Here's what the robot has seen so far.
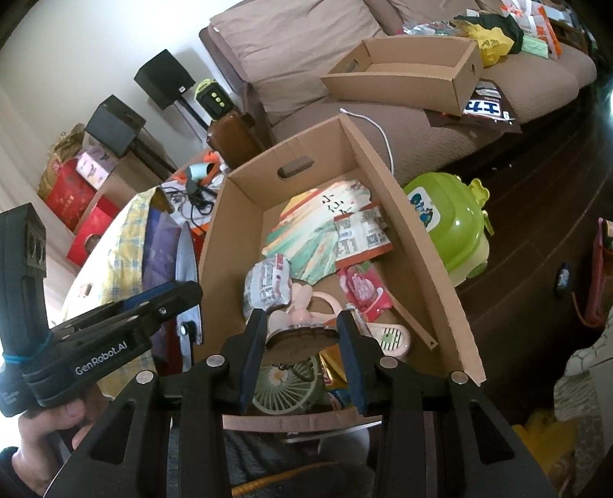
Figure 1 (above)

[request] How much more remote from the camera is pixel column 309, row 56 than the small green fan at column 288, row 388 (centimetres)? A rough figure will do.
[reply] 38 cm.
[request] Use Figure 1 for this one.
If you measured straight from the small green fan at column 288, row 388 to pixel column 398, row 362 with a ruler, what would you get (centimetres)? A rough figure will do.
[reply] 16 cm.
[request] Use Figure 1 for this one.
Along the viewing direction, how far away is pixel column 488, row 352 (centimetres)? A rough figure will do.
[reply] 42 cm.
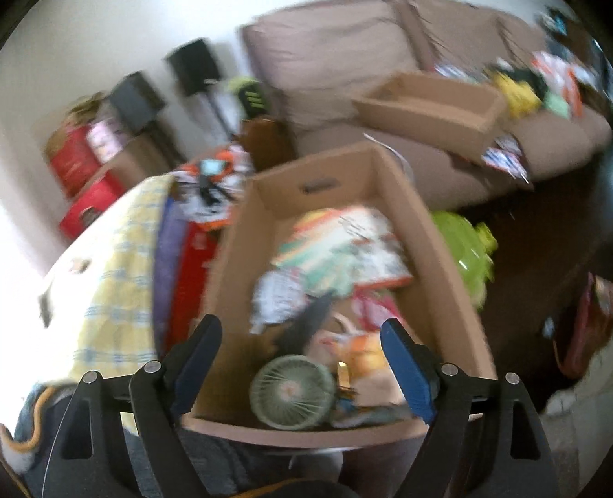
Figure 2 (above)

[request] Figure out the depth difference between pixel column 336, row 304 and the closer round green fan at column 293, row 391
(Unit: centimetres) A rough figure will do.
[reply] 10 cm.
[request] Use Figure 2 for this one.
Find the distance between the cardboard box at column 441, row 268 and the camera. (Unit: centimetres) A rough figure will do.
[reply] 18 cm.
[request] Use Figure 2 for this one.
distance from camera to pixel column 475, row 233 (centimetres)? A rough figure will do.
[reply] 39 cm.
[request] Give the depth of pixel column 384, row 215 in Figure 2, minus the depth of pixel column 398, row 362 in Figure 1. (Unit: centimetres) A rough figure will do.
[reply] 31 cm.
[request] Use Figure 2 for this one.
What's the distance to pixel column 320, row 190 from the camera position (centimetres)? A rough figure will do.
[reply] 43 cm.
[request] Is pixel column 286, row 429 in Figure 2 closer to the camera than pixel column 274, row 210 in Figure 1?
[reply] Yes.
